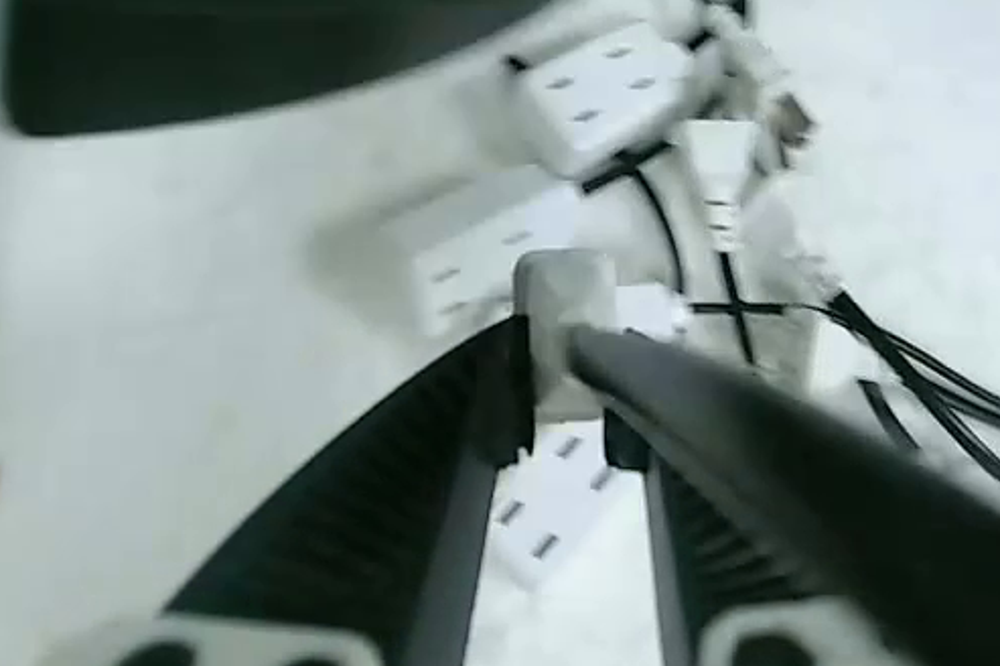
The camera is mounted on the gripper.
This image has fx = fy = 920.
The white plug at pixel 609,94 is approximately 0.032 metres in width.
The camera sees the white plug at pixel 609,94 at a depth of 0.271 metres.
